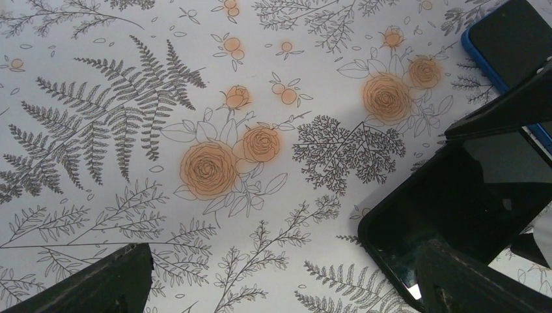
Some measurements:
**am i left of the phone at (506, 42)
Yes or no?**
yes

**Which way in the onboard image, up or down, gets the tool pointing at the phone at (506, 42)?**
up

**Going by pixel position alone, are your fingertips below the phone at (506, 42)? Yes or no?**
yes

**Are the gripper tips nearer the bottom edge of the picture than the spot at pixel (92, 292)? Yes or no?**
no

